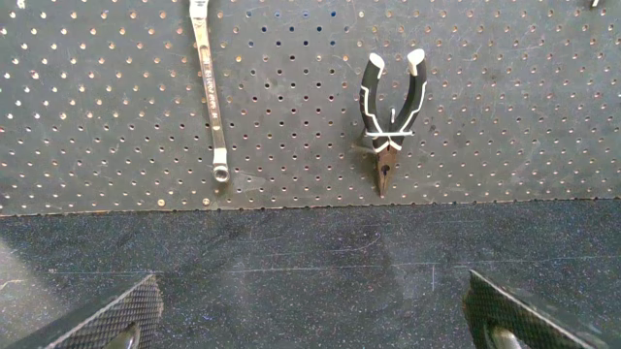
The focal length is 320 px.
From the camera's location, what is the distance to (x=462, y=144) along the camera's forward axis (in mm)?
350

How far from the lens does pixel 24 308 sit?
0.264 m

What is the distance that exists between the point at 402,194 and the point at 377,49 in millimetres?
167

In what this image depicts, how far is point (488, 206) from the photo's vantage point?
14.79 inches

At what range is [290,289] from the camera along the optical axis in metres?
0.279

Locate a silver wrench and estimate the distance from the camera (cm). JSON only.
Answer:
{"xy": [210, 87], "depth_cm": 29.6}

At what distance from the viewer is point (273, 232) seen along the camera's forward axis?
0.344 meters

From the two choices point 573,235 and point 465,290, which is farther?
point 573,235

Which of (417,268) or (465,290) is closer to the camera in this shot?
(465,290)

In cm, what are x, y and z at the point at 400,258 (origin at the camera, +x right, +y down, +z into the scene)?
(9.5, 8.1, 30.7)

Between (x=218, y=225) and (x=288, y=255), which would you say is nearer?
(x=288, y=255)

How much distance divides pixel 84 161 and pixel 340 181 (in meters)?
0.284

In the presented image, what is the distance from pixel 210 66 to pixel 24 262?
0.873ft

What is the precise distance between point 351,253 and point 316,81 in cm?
17.5

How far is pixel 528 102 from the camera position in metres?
0.331

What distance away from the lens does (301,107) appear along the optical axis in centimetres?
32.5

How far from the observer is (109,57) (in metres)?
0.296

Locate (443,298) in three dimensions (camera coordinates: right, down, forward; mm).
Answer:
(120, 105, 267)
